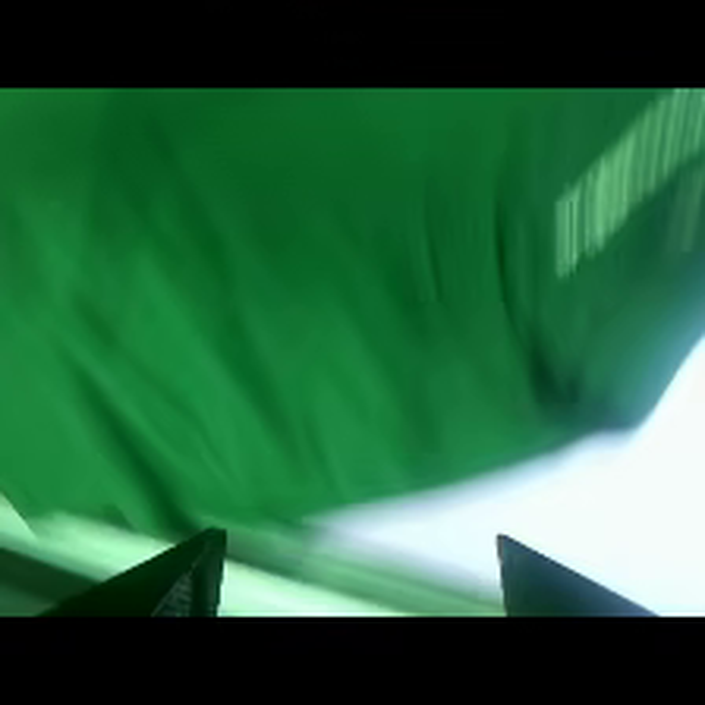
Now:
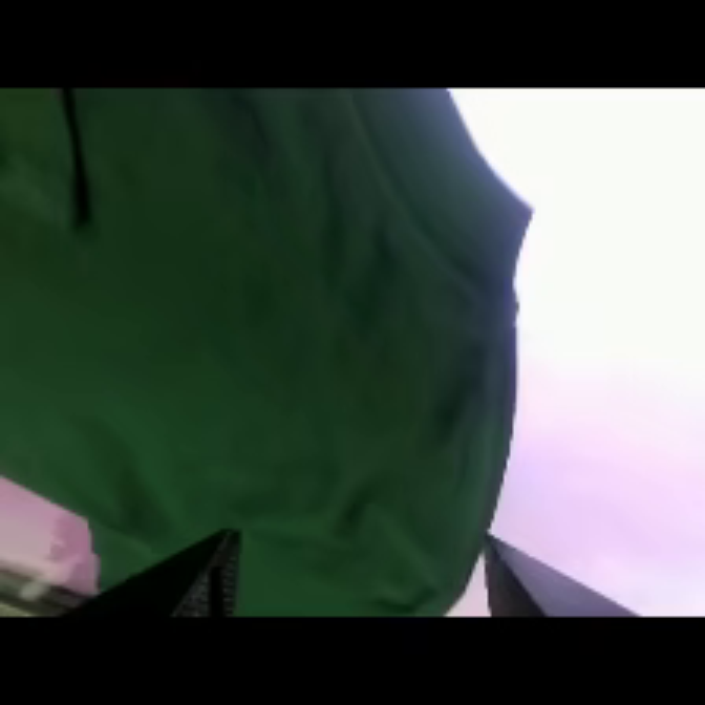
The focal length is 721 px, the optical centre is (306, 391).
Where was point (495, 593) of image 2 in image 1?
on the gripper
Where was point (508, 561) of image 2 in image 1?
on the gripper
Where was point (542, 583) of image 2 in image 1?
on the gripper
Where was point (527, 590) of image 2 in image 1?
on the gripper
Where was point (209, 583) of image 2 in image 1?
on the gripper
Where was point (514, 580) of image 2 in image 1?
on the gripper
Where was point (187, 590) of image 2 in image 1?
on the gripper
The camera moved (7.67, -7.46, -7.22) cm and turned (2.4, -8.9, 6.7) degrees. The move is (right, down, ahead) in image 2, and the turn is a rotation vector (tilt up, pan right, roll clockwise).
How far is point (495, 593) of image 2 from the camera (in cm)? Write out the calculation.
In image 1: it moves with the camera, so can't triangulate
Estimated depth ≈ 15.0 cm
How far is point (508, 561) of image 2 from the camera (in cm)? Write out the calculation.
In image 1: it moves with the camera, so can't triangulate
Estimated depth ≈ 14.5 cm
